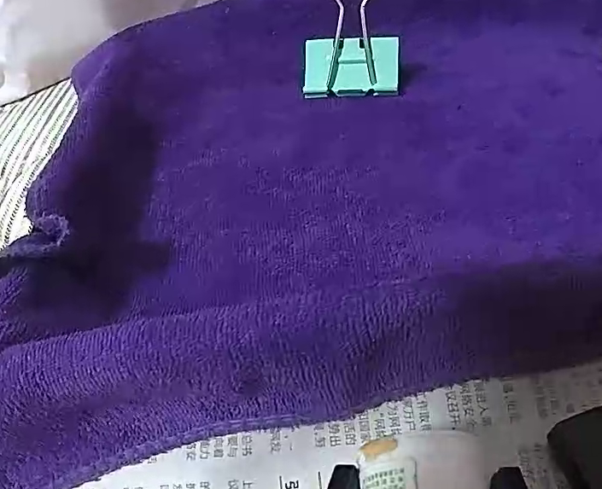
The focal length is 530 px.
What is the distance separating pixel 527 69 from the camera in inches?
9.12

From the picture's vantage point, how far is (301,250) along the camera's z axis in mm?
170

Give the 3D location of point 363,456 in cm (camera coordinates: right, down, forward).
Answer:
(1.2, 4.3, 10.1)

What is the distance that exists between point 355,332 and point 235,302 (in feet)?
0.188

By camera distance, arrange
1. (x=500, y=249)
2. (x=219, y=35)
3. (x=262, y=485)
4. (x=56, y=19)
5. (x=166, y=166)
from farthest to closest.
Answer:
(x=56, y=19)
(x=219, y=35)
(x=166, y=166)
(x=500, y=249)
(x=262, y=485)

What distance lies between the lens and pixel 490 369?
12.4 centimetres

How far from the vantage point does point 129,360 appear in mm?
115

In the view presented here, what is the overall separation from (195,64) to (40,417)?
189mm

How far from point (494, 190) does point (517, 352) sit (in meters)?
0.073

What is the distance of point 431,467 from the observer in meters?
0.092

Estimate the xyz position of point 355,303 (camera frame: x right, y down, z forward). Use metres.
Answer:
(0.012, 0.013, 0.112)

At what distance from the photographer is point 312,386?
0.120 m

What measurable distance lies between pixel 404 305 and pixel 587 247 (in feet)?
0.270

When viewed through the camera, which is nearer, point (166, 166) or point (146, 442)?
point (146, 442)

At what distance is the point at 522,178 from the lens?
0.583 ft

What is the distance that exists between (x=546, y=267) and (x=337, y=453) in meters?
0.070

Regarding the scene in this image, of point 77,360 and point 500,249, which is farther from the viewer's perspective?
point 500,249

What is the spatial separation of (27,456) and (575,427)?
146 millimetres

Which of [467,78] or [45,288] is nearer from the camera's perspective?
[45,288]

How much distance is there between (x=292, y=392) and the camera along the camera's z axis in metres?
0.121

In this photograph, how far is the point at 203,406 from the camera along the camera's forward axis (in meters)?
0.123

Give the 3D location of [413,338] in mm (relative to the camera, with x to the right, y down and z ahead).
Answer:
(25, 21, 114)

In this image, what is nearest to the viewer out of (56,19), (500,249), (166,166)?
(500,249)
